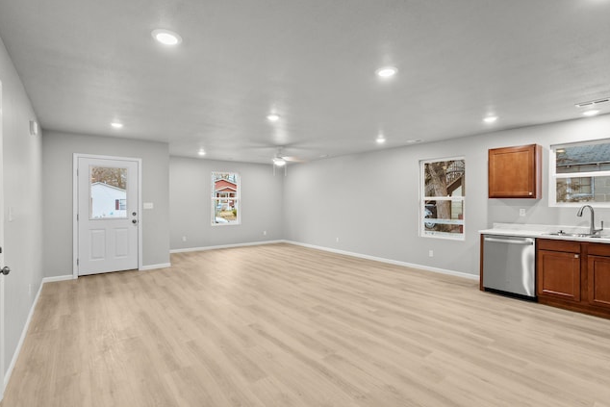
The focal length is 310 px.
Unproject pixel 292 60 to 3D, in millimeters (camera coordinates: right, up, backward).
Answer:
(-108, 1191, -2614)

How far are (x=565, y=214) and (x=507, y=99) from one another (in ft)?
6.84

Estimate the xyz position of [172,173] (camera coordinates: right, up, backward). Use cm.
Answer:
(-336, 76, -797)

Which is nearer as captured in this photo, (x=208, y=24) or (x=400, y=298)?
(x=208, y=24)

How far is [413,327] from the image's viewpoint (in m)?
3.31

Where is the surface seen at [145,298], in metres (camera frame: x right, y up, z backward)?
(-2.17, -1.30, -4.27)

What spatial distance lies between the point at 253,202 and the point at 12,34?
724 cm

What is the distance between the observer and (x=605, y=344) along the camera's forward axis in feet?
9.63

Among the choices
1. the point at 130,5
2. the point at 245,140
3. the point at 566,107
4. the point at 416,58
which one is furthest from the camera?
the point at 245,140

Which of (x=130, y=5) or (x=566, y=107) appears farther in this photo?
(x=566, y=107)

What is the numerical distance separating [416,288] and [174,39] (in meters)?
4.43

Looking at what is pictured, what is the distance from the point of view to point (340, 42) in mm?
2315

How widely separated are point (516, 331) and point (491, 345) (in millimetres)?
561

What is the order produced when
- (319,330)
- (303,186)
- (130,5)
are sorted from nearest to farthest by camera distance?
1. (130,5)
2. (319,330)
3. (303,186)

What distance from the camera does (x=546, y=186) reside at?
180 inches

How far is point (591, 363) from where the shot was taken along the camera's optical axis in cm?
260

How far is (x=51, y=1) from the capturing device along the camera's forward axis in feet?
6.03

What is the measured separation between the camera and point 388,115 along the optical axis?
429 cm

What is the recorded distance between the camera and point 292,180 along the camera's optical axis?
956cm

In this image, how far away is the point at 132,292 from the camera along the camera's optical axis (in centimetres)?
459

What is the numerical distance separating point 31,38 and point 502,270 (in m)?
5.68

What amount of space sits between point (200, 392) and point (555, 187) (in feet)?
17.0

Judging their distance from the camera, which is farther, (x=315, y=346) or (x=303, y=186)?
(x=303, y=186)
